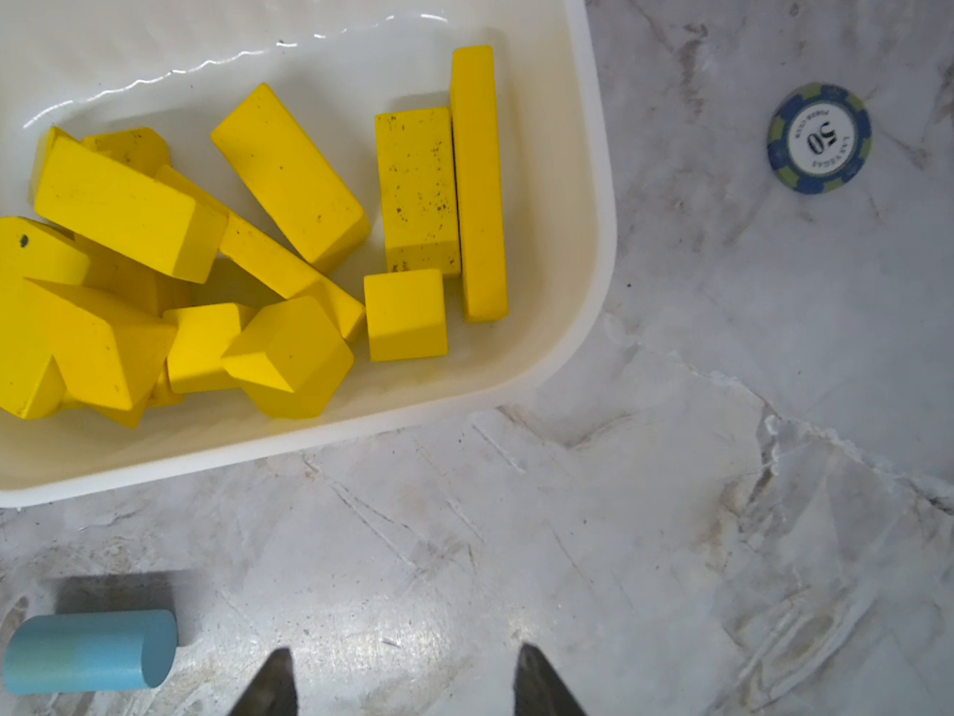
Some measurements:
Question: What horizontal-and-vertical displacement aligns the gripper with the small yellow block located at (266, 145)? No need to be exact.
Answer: Left by 5 centimetres, then up by 9 centimetres.

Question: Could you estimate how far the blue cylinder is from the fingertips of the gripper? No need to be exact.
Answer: 17 centimetres.

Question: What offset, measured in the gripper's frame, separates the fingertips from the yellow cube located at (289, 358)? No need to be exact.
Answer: Left by 4 centimetres, then up by 3 centimetres, then forward by 9 centimetres.

